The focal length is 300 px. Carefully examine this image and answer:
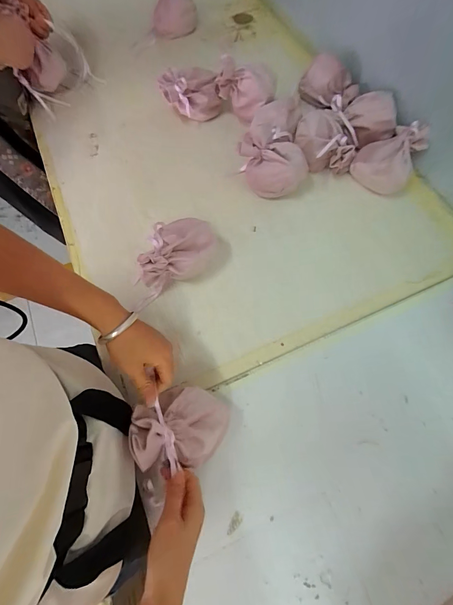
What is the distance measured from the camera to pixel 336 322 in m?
0.493

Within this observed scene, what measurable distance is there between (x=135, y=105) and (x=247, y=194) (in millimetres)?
351

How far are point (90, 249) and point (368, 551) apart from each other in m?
0.622

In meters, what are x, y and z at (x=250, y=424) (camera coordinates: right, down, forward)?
(0.035, 0.178, 0.435)

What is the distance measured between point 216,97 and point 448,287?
577 millimetres

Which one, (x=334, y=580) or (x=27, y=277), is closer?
(x=27, y=277)

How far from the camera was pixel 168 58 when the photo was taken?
2.484 ft

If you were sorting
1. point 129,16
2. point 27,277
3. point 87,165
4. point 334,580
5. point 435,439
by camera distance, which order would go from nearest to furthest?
1. point 27,277
2. point 334,580
3. point 435,439
4. point 87,165
5. point 129,16

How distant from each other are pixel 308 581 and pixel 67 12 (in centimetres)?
160.9

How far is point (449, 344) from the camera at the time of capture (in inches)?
18.70

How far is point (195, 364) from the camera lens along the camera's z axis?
0.469 meters

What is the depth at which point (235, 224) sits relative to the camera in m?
0.556

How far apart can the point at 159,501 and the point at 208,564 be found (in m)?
0.122

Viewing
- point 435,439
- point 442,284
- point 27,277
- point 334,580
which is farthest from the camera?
point 442,284

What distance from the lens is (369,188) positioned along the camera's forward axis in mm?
554

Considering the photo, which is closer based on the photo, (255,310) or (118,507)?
(118,507)

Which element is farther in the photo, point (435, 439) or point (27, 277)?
point (435, 439)

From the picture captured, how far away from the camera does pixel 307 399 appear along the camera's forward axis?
44.1 centimetres

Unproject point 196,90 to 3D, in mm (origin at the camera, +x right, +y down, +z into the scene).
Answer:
(-61, -436, 611)

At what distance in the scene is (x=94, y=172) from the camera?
62.2cm

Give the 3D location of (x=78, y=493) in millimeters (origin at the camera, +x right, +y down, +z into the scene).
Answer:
(-130, 168, 262)

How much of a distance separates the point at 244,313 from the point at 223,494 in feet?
0.868

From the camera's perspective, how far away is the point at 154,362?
1.131 feet
